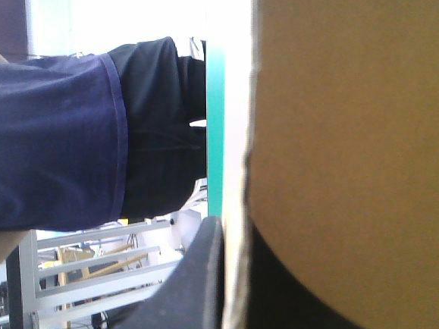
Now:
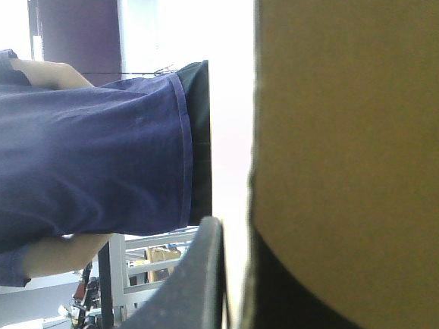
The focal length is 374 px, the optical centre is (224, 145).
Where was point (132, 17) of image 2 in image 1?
out of view
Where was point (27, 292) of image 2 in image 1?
out of view
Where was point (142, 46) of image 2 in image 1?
[54, 29]
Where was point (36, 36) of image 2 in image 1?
out of view
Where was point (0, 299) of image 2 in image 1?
out of view
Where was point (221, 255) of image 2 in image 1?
on the gripper
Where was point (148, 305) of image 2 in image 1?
on the gripper
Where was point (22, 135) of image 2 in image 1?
out of view
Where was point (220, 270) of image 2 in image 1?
on the gripper
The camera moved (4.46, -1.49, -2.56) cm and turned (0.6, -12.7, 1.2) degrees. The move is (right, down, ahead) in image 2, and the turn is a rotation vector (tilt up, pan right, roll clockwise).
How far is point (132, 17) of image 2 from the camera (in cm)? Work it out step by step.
In image 1: out of view, so can't triangulate
Depth by eye ≈ 491.1 cm
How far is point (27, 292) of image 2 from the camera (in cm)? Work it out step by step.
In image 1: out of view, so can't triangulate
Depth by eye ≈ 396.4 cm
